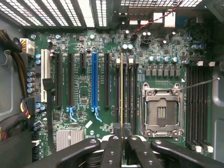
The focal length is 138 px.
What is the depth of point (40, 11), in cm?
17.6
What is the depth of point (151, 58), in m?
0.232
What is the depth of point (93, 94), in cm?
22.8
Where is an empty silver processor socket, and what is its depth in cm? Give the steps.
Pixel: (161, 108)
Opposite edges: (161, 89), (161, 136)
Size in pixels = 136 - 89 = 47 px
Real size ≈ 8.3 cm
Depth = focal length · real size / size in pixels = 138 · 8.3 / 47 = 24.4 cm
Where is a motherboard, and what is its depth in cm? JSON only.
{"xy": [83, 91], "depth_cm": 23.8}
